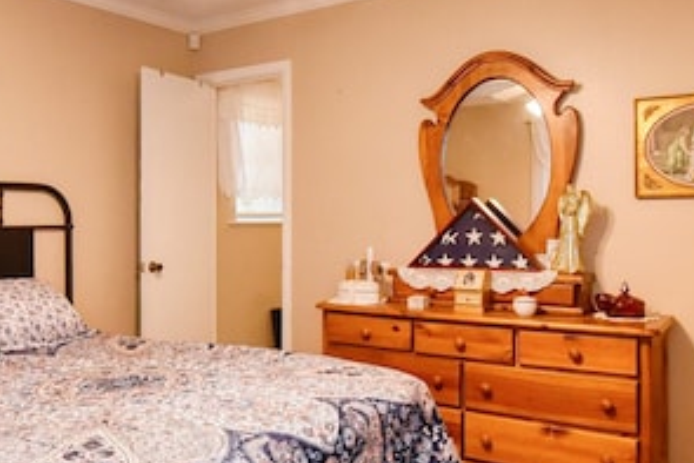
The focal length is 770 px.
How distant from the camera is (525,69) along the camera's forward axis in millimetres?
3766

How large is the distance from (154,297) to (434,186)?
1711 mm

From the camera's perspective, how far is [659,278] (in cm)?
349

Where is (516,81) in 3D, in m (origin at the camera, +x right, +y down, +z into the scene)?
(0.79, -0.71, 3.80)

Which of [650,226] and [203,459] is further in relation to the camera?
[650,226]

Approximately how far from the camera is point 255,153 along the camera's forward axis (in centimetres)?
523

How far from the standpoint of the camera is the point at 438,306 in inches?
146

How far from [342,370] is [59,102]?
2322 millimetres

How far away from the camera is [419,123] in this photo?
13.4 ft

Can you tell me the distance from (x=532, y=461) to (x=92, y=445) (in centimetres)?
213

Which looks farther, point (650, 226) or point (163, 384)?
point (650, 226)

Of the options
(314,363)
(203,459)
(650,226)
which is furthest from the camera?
(650,226)

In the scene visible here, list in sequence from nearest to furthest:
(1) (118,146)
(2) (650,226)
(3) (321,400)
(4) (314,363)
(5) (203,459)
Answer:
1. (5) (203,459)
2. (3) (321,400)
3. (4) (314,363)
4. (2) (650,226)
5. (1) (118,146)

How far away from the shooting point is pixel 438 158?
4002mm

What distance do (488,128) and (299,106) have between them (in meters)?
1.13

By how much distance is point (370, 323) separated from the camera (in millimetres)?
3700

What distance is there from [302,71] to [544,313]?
77.5 inches

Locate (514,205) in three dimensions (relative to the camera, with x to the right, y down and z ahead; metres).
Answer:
(0.79, -0.12, 3.79)

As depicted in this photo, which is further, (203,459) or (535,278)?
(535,278)

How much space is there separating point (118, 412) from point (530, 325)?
186 cm

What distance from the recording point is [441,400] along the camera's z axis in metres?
3.50

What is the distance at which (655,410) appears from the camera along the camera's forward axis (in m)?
3.15

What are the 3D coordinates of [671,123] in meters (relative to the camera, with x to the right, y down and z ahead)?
(1.37, -0.45, 3.47)
